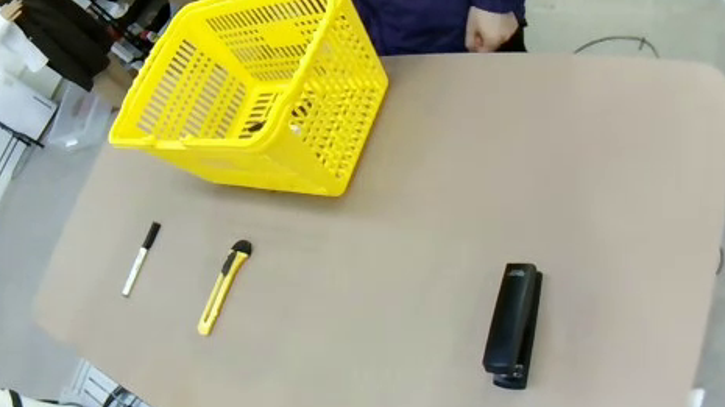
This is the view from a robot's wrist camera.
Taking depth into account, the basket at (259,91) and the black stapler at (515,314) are 24 inches apart.
